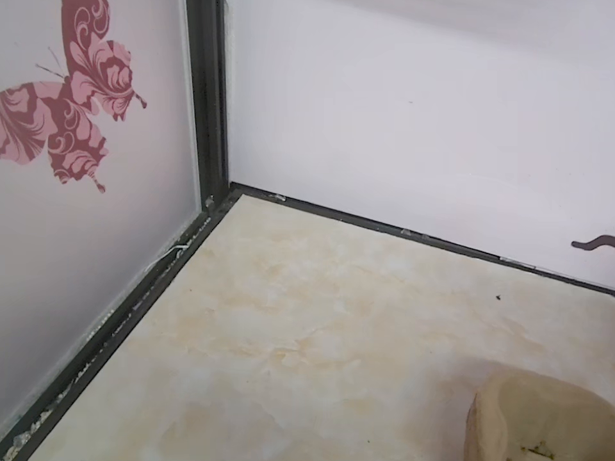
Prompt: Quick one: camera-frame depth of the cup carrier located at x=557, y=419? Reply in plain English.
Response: Relative to the camera, the cup carrier located at x=557, y=419 sits at a depth of 28.3 cm.

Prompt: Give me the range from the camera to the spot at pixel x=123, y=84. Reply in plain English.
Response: The estimated depth of the spot at pixel x=123, y=84 from the camera is 41.0 cm.

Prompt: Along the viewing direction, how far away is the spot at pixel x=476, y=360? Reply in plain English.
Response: The picture puts the spot at pixel x=476, y=360 at a depth of 38.9 cm.

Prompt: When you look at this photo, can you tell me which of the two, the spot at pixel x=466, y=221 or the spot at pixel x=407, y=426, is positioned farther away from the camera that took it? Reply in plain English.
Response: When the spot at pixel x=466, y=221 and the spot at pixel x=407, y=426 are compared by camera distance, the farther is the spot at pixel x=466, y=221.

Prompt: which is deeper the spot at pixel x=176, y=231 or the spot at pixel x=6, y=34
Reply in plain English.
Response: Comparing the spot at pixel x=176, y=231 with the spot at pixel x=6, y=34, the object at greater depth is the spot at pixel x=176, y=231.

